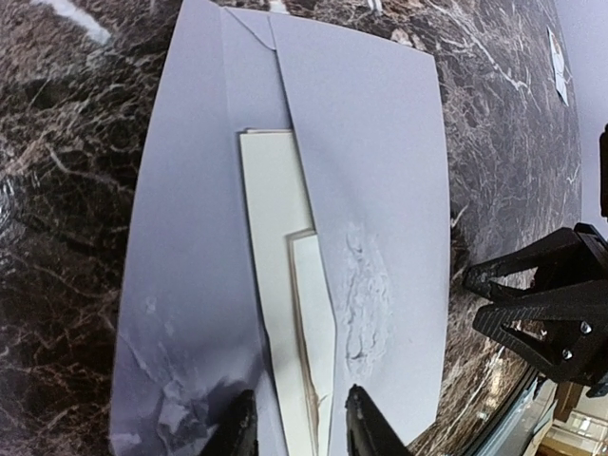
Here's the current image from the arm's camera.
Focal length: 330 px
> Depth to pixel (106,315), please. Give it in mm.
76 mm.
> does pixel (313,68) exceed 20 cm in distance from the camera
No.
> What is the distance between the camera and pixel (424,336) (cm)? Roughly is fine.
15 cm.
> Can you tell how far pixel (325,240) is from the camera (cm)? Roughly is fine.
11 cm.
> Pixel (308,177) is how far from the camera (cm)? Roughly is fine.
10 cm.
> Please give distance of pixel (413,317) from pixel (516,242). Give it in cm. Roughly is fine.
16 cm.
